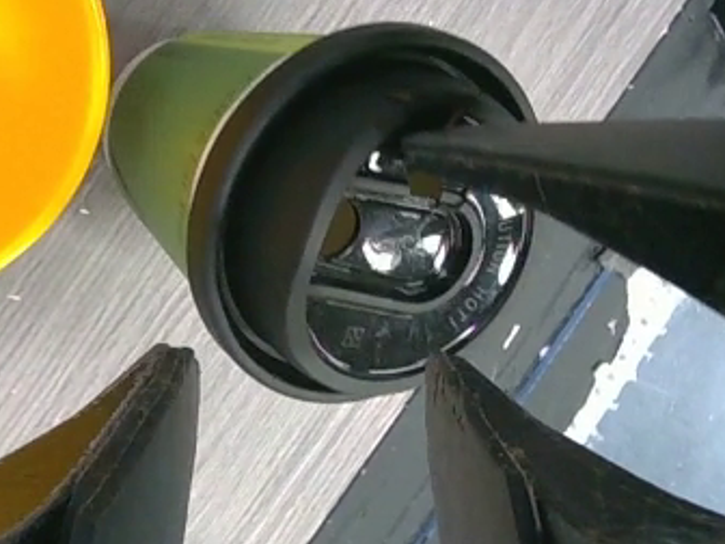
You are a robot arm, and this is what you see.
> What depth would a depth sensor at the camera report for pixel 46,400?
~28.1 cm.
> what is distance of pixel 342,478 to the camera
~37.0 cm.
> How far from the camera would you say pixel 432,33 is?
~17.5 cm.
